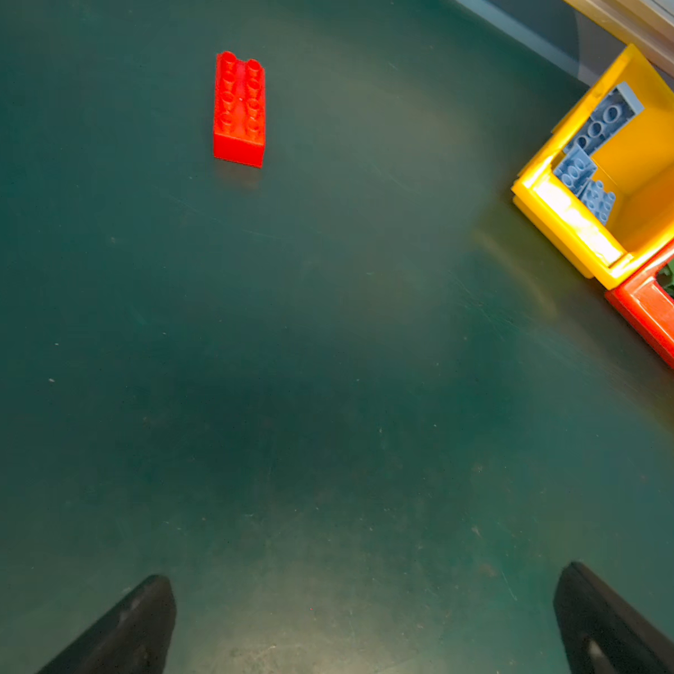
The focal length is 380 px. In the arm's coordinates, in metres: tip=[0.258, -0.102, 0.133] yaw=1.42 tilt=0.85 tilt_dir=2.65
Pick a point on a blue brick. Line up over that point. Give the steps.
Blue brick: pixel (615, 110)
Where the gripper would land: (271, 545)
Gap right in the image ≈ 0.279 m
Gap up in the image ≈ 0.337 m
Image right, in the arm's axes = (cos(yaw), sin(yaw)) = (cos(1.42), sin(1.42)) = (0.150, 0.989)
Image up, in the arm's axes = (-sin(yaw), cos(yaw)) = (-0.989, 0.150)
Move = gap right × image right + gap up × image up = 0.279 × (0.150, 0.989) + 0.337 × (-0.989, 0.150) = (-0.291, 0.326) m
Goal = tip + move = (0.258, -0.102) + (-0.291, 0.326) = (-0.033, 0.224) m
Length of the move = √((-0.291)² + 0.326²) = 0.437 m
Lined up before moving (within 0.02 m)? 0.437 ≥ 0.02, so no
